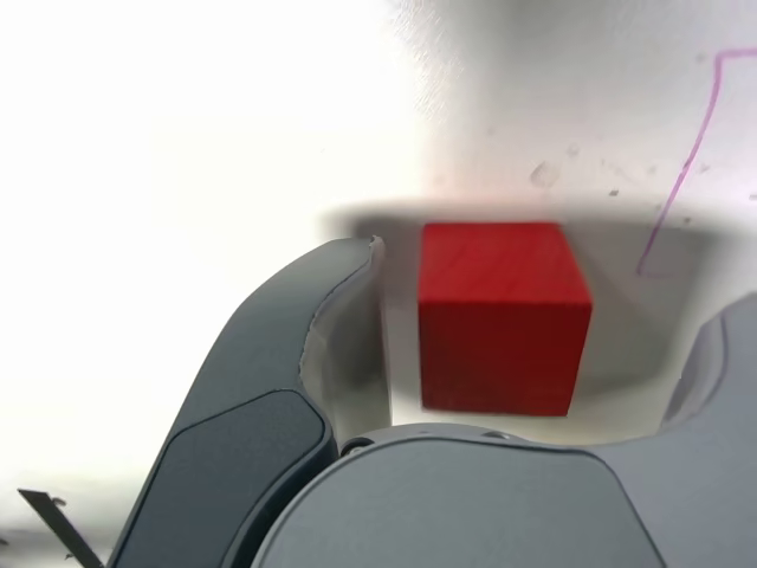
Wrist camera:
Is it wrong to say that the black strip sits right of the red cube at pixel (503, 292) from the camera's point of view? Answer in JSON.

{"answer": "yes"}

To crop away whatever lies beyond the red cube at pixel (503, 292), on the side opposite the black strip, which edge of the image would you trim, left or right? Answer in JSON.

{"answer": "right"}

With image rows numbered from the top starting at zero, is the row number of the black strip larger than that of the red cube at pixel (503, 292)? Answer in JSON.

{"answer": "yes"}

Suppose a radar at the camera lens pinged once. Would the echo off the black strip arrive before the echo off the red cube at pixel (503, 292)? Answer in JSON.

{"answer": "no"}

